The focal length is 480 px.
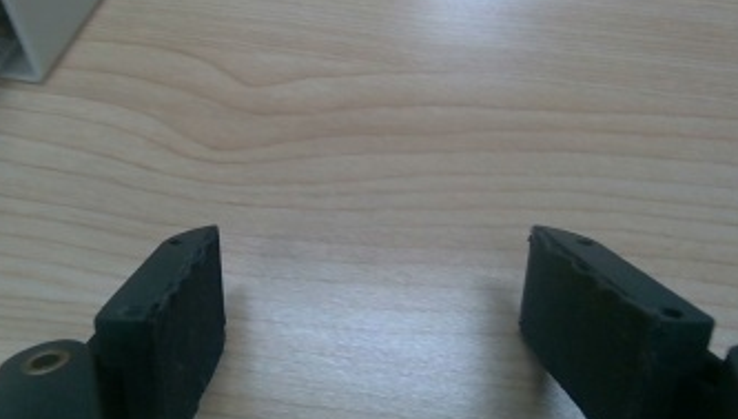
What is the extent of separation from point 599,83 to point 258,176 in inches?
4.19

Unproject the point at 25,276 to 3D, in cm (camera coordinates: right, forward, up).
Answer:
(-8.2, 10.7, -1.6)

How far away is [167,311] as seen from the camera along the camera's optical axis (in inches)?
2.53

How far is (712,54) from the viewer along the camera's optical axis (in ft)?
0.533

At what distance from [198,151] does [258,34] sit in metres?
0.049

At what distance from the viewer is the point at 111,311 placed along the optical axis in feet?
0.200

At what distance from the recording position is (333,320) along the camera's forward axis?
0.108 metres

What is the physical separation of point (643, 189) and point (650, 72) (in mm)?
46

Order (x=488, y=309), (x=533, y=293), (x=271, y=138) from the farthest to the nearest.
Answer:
(x=271, y=138)
(x=488, y=309)
(x=533, y=293)

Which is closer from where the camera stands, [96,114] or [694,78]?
[96,114]

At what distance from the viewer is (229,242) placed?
0.116 m

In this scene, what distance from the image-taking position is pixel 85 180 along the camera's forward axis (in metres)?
0.122

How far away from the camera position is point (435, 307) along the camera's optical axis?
11.2 cm

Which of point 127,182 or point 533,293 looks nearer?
point 533,293

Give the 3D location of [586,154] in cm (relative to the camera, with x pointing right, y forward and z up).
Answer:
(6.0, 13.8, 1.5)

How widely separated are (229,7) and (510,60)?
0.094 m

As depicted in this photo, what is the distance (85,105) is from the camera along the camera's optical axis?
136mm

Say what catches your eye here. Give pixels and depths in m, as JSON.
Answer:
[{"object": "box", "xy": [29, 21], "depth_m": 0.129}]
